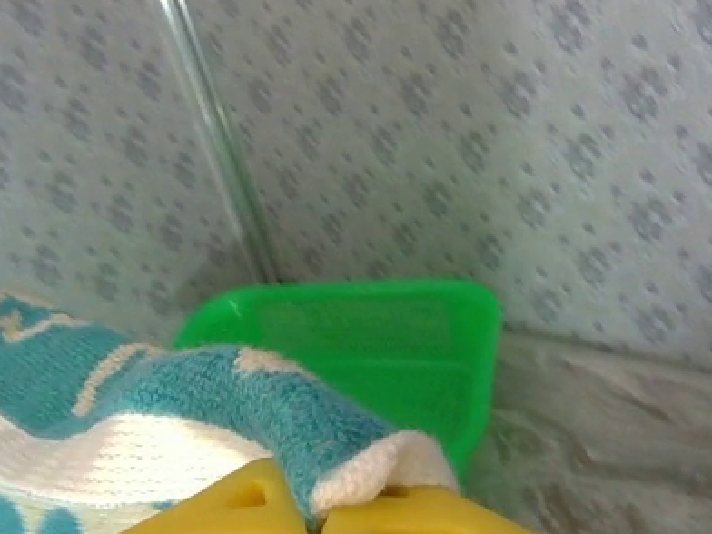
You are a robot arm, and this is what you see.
Operator: Is it the case that the surface at <356, 449> lies farther from the camera than the surface at <438, 104>?
A) No
B) Yes
Robot: A
Operator: what is distance between the surface at <49, 217> and the surface at <304, 342>
A) 34 cm
B) 53 cm
Robot: A
Operator: I'd like the distance from the camera to the surface at <49, 217>.
A) 167 cm
B) 115 cm
C) 54 cm
D) 79 cm
Robot: D
Operator: Work out how far the surface at <269, 4> is from the surface at <438, 104>.
A) 5 cm
B) 11 cm
C) 2 cm
D) 23 cm
Robot: D
Operator: camera to the surface at <498, 93> distance pls
A) 46 cm
B) 71 cm
C) 108 cm
Robot: B
Operator: Could you estimate how far the surface at <422, 307> is from the camera?
A) 385 cm
B) 81 cm
C) 176 cm
Robot: B
Operator: What's the distance to the surface at <269, 4> from the camera position?
A) 350 cm
B) 167 cm
C) 80 cm
D) 734 cm
Robot: C
Operator: Is the surface at <304, 342> less than 40 cm away from where the picture was taken?
A) Yes
B) No
Robot: B
